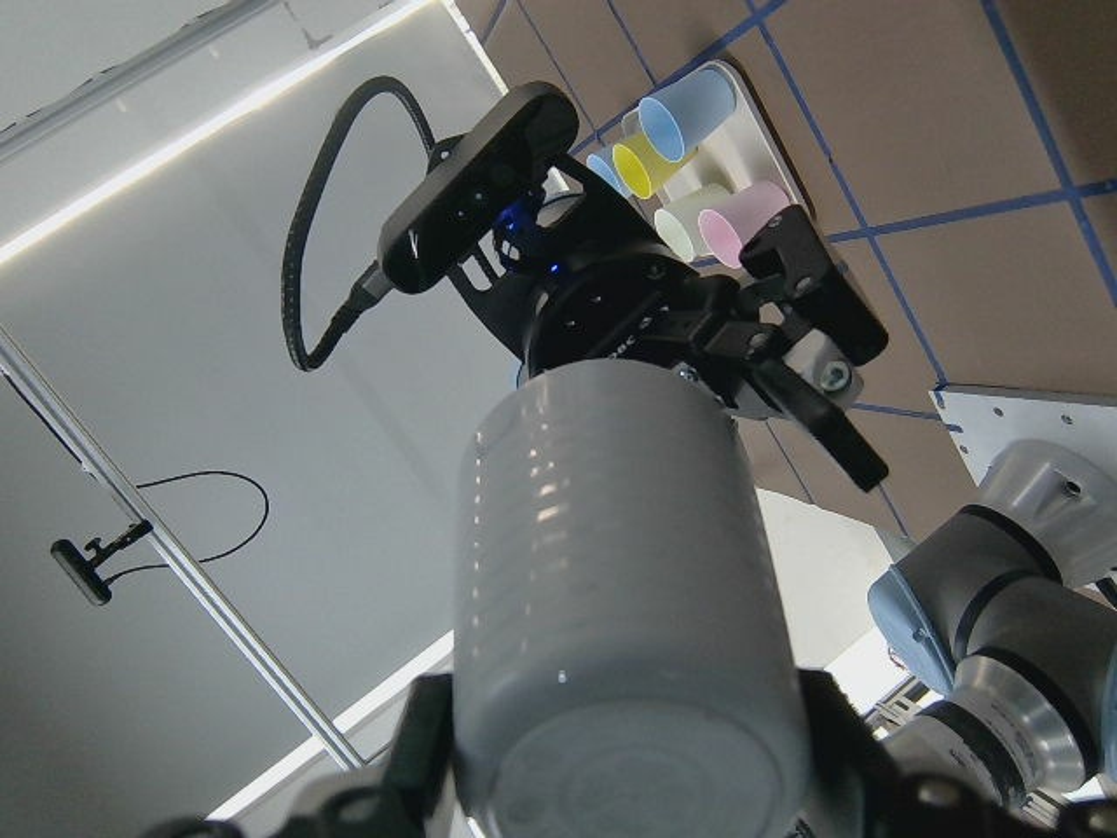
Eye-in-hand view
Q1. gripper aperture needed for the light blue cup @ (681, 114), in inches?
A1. 2.6in

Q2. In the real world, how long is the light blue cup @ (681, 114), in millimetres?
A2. 103mm

